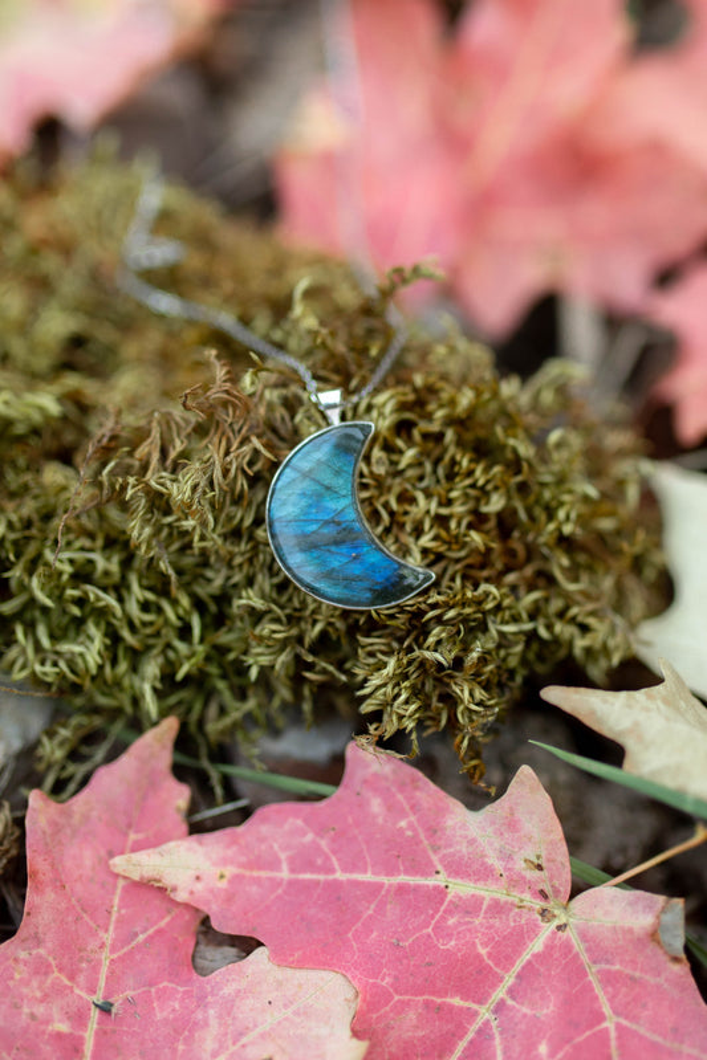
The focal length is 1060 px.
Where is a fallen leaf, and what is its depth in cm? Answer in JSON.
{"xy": [647, 728], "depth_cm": 12.7}
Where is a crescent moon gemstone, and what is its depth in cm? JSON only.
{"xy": [334, 526], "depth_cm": 14.1}
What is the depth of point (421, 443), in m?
0.154
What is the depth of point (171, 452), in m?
0.146
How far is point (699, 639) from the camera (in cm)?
15.4
